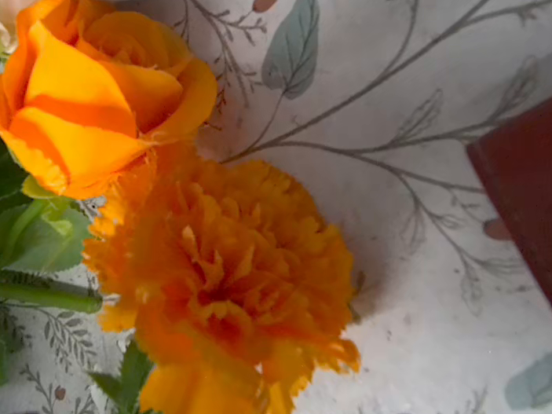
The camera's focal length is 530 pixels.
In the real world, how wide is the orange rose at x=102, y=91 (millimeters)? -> about 58 millimeters
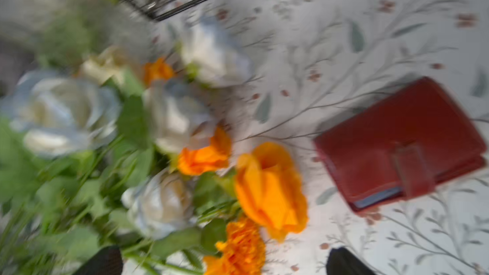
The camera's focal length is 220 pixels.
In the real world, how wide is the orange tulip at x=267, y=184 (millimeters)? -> about 56 millimeters
